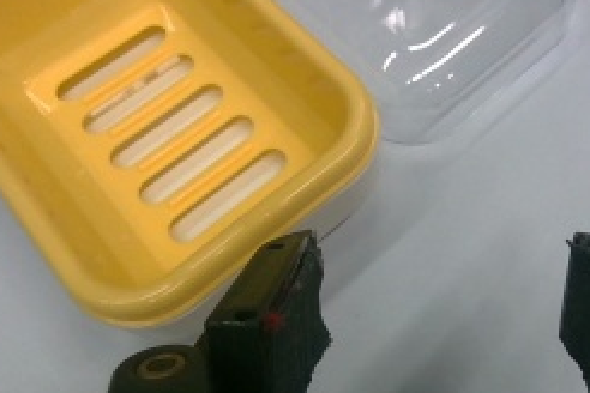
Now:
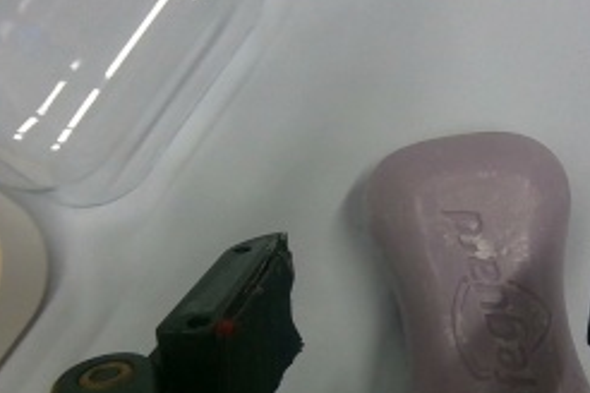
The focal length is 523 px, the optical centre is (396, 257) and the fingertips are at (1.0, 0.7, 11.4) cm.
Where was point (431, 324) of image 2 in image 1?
out of view
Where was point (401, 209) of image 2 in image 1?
out of view
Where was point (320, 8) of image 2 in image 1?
out of view
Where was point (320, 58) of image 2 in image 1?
out of view
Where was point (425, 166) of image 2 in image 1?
out of view
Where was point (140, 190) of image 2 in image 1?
[449, 140]
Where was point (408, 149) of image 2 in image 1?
out of view
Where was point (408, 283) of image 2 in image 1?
out of view
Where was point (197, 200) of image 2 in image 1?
[496, 155]
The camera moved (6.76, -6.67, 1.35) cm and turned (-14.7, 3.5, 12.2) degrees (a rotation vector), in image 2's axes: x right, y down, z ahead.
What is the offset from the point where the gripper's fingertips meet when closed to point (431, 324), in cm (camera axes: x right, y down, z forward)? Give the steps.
Match in image 1: out of view, so can't triangulate
Estimated depth ≈ 11.7 cm
Right of the camera = (x - centre x) · depth / focal length = (431 - 396) · 11.7 / 523 = 0.8 cm
Down from the camera = (y - centre y) · depth / focal length = (324 - 257) · 11.7 / 523 = 1.5 cm
Offset = (right, down, depth) - fingertips = (0.8, 1.5, 11.7) - (1.0, 0.7, 11.4) = (-0.2, 0.8, 0.3) cm
Between the fingers? yes
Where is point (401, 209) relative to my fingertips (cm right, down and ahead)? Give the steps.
Match in image 1: out of view, so can't triangulate
Estimated depth ≈ 12.0 cm
Right of the camera = (x - centre x) · depth / focal length = (401 - 396) · 12.0 / 523 = 0.1 cm
Down from the camera = (y - centre y) · depth / focal length = (209 - 257) · 12.0 / 523 = -1.1 cm
Offset = (right, down, depth) - fingertips = (0.1, -1.1, 12.0) - (1.0, 0.7, 11.4) = (-0.9, -1.8, 0.6) cm
Between the fingers? maybe
